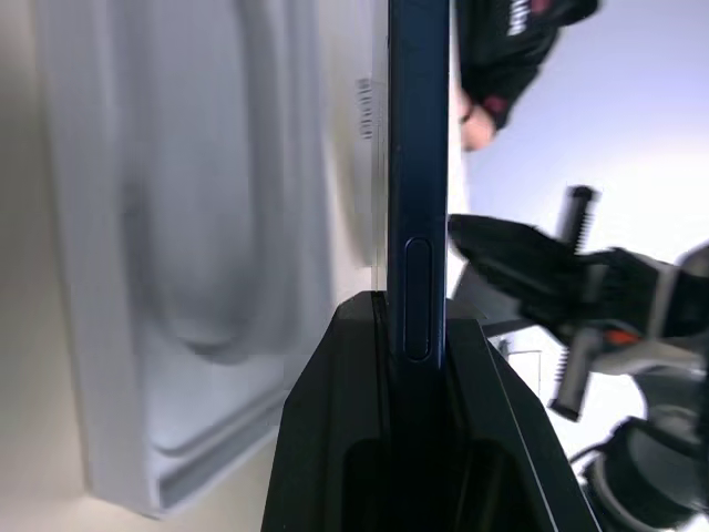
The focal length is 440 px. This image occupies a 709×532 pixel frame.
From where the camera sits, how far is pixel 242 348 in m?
0.15

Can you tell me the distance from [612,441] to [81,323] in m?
0.37

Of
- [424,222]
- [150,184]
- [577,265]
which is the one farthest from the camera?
[577,265]

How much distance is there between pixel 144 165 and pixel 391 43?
2.96 inches

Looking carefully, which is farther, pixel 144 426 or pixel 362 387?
pixel 144 426

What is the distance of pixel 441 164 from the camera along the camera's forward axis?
2.53 inches

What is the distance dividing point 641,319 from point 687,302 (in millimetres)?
19

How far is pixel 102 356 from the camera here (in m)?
0.10

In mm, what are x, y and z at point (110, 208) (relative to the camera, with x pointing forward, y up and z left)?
(103, 14, 58)

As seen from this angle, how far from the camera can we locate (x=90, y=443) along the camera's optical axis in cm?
10.2

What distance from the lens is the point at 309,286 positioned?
19.4 cm

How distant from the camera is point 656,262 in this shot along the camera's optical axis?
204 mm

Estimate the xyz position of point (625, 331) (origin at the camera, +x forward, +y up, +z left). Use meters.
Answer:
(0.201, -0.030, -0.127)

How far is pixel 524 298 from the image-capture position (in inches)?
8.34

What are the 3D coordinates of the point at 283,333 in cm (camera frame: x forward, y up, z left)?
(17.3, -2.6, 2.8)

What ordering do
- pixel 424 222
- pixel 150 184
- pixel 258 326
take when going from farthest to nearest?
pixel 258 326 > pixel 150 184 > pixel 424 222

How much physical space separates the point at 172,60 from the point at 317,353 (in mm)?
95

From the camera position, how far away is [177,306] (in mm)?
121

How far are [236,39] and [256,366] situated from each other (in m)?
0.11

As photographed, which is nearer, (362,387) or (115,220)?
(362,387)

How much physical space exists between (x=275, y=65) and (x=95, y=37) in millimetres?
79

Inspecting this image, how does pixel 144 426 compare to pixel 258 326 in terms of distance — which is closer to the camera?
pixel 144 426

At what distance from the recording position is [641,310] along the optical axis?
199mm
